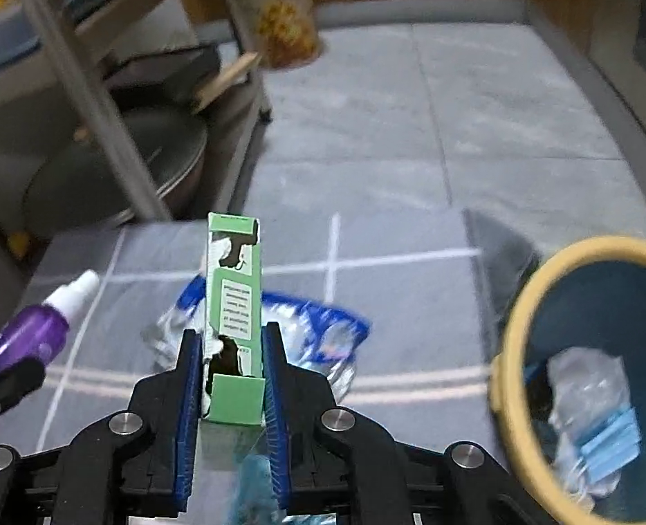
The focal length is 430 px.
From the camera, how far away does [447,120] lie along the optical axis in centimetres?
90.8

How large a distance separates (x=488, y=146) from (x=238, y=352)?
0.86 metres

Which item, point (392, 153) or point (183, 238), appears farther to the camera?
point (392, 153)

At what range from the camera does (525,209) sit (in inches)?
28.07

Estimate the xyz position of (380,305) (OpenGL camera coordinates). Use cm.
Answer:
(5.0, -3.7, -36.5)

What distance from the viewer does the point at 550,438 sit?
0.39 m

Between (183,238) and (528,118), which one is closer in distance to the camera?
(183,238)

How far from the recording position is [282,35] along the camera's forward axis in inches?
42.49

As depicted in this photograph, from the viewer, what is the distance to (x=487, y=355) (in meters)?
0.32

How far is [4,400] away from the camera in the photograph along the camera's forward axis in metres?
0.14

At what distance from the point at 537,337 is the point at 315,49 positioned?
1.07 metres

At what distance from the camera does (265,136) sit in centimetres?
96.2

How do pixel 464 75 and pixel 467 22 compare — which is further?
pixel 467 22

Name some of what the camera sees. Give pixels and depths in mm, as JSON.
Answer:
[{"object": "open blue yellow-rimmed bin", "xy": [571, 278], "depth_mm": 335}, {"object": "green-edged cardboard box", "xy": [234, 312], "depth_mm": 112}]

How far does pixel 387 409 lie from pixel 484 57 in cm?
112.7

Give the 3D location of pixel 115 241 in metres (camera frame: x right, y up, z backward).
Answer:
(-0.244, 0.024, -0.459)

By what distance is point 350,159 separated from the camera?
2.824 ft

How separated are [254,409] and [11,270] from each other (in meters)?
0.74
